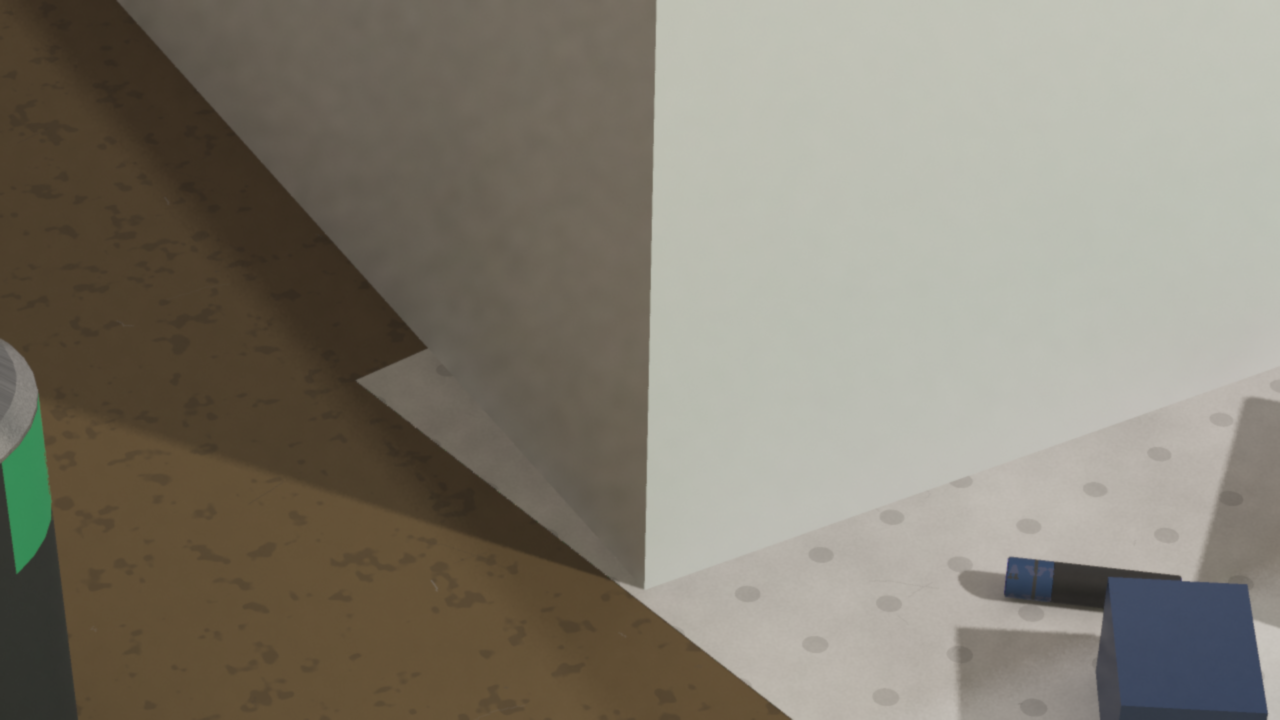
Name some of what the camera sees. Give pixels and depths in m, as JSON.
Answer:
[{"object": "block", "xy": [1178, 652], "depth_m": 0.704}]

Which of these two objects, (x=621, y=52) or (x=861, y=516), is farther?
(x=861, y=516)

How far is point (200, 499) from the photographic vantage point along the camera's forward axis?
79.6cm

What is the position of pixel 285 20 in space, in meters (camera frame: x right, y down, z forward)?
(-0.104, -0.100, 0.883)

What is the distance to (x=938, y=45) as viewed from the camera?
72.1 cm

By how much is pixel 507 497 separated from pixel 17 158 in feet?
0.766

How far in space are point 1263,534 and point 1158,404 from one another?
59 mm

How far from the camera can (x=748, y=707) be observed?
731 mm

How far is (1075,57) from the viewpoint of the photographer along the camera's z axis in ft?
2.451

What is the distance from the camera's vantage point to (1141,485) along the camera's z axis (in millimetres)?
806

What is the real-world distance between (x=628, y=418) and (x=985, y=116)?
0.380 feet

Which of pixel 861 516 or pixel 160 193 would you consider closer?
pixel 861 516

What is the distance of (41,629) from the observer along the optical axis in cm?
66.7

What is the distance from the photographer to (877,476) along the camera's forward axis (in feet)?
2.592

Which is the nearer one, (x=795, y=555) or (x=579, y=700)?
(x=579, y=700)

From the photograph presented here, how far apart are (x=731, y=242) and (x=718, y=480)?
0.071 meters

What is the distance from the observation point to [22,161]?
0.935m

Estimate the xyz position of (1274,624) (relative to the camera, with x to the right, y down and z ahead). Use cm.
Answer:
(16.1, 6.7, 75.9)
